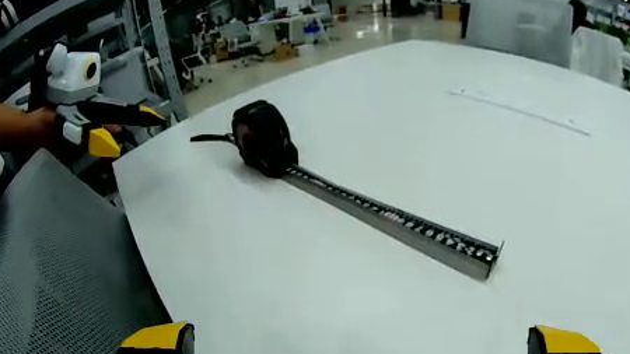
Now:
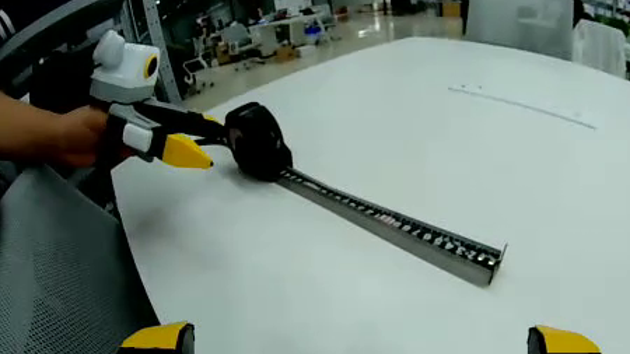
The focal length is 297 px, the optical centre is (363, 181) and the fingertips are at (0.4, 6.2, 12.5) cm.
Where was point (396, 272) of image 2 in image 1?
[397, 267]
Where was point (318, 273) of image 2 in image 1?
[325, 265]
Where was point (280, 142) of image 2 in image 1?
[287, 139]
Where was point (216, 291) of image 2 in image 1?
[220, 283]
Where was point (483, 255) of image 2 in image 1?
[482, 251]
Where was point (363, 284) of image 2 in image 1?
[368, 276]
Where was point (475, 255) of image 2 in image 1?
[474, 251]
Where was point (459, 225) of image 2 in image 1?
[459, 223]
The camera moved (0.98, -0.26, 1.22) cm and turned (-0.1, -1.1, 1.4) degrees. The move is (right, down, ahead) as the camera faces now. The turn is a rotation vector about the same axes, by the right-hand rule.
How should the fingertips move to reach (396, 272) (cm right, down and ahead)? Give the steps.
Same point in image 1: (397, 267)
Lens distortion: small
With the camera's turn undone = (397, 267) rotated by (0.1, 1.1, -1.4) degrees = (405, 266)
Shift in x = 405 − 396 = 9 px, too small to triangulate
Depth ≈ 21.1 cm
Right of the camera ≈ 2.5 cm
Down from the camera ≈ 6.7 cm
Offset = (right, down, depth) − fingertips = (2.5, 6.7, 21.1) − (0.4, 6.2, 12.5) = (2.1, 0.5, 8.6) cm
Between the fingers? no
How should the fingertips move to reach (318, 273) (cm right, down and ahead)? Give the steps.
Same point in image 1: (325, 265)
Lens distortion: small
With the camera's turn undone = (325, 265) rotated by (0.1, 1.1, -1.4) degrees = (333, 265)
Shift in x = 333 − 318 = 15 px
Pixels from centre = 333 − 363 = -30 px
Depth = (focal length × move right − pixels from centre × move ahead) ÷ shift = (297 × 0.98 − (-30) × 1.22) ÷ 15 = (291.06 − (-36.6)) ÷ 15 = 327.66 ÷ 15 = 21.8 cm
Right of the camera ≈ -3.4 cm
Down from the camera ≈ 7.1 cm
Offset = (right, down, depth) − fingertips = (-3.4, 7.1, 21.8) − (0.4, 6.2, 12.5) = (-3.8, 0.9, 9.3) cm
Between the fingers? no
